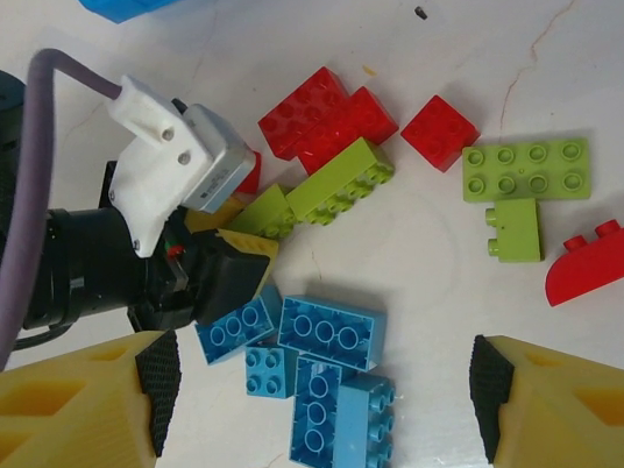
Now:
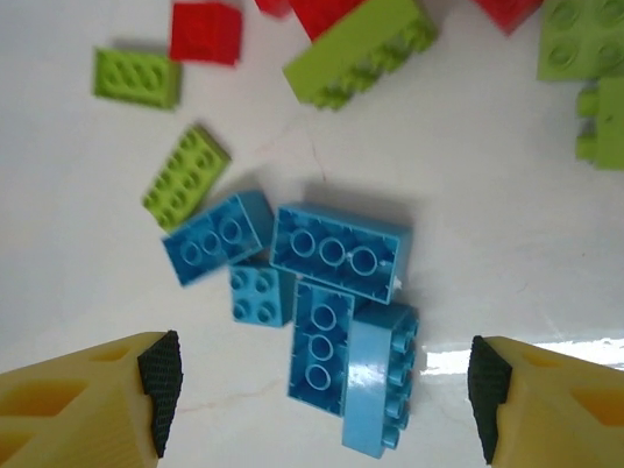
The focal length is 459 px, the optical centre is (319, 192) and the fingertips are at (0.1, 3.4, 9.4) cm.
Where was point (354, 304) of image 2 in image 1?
[341, 373]
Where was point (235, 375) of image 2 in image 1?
[247, 449]
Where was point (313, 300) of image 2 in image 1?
[311, 374]
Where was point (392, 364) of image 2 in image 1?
[371, 423]
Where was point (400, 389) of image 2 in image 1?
[379, 447]
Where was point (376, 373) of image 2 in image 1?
[358, 430]
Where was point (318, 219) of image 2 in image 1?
[315, 306]
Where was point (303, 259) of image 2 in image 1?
[303, 338]
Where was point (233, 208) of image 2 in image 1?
[253, 299]
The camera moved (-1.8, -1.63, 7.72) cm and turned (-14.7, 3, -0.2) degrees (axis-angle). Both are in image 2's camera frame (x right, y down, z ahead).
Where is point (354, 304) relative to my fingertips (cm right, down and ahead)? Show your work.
Match in image 1: (341, 373)
Lens distortion: small
Corrected for the turn = (341, 373) rotated by (14.7, -3, 0.2) degrees = (316, 247)
Shift in y = 247 − 304 = -57 px
Pixels from centre = 247 − 192 = 55 px
Depth = (focal length × move down − pixels from centre × move ahead) / shift = (459 × (-1.63) − 55 × 7.72) / (-57) = (-748.17 − 424.6) / (-57) = -1172.77 / (-57) = 20.6 cm
Right of the camera = (x − centre x) × depth / focal length = (354 − 319) × 20.6 / 459 = 1.6 cm
Down from the camera = (y − centre y) × depth / focal length = (304 − 192) × 20.6 / 459 = 5.0 cm
Offset = (right, down, depth) − fingertips = (1.6, 5.0, 20.6) − (0.1, 3.4, 9.4) = (1.5, 1.6, 11.2) cm
If I closed now, would that point be between the fingertips? no
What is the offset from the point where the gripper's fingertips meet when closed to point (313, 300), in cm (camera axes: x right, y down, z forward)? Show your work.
Match in image 1: (311, 374)
Lens distortion: small
Corrected for the turn = (311, 374) rotated by (14.7, -3, 0.2) degrees = (288, 248)
Shift in y = 248 − 300 = -52 px
Pixels from centre = 248 − 192 = 56 px
Depth = (focal length × move down − pixels from centre × move ahead) / shift = (459 × (-1.63) − 56 × 7.72) / (-52) = (-748.17 − 432.32) / (-52) = -1180.49 / (-52) = 22.7 cm
Right of the camera = (x − centre x) × depth / focal length = (313 − 319) × 22.7 / 459 = -0.3 cm
Down from the camera = (y − centre y) × depth / focal length = (300 − 192) × 22.7 / 459 = 5.3 cm
Offset = (right, down, depth) − fingertips = (-0.3, 5.3, 22.7) − (0.1, 3.4, 9.4) = (-0.4, 1.9, 13.3) cm
If I closed now, would that point be between the fingertips? no
